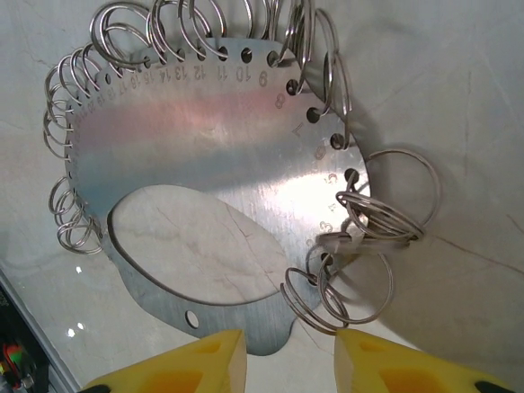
Query: Must the jaws be moved left so they line up with the silver plate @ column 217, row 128? Answer yes or no.
Result: Yes.
Query: How far ahead of the fingertips, along the gripper's axis, is the silver plate? Give it in centimeters. Roughly is fine. Answer in a sentence.
Result: Projected onto the approach axis, the distance from the fingertips to the silver plate comes to 6 centimetres.
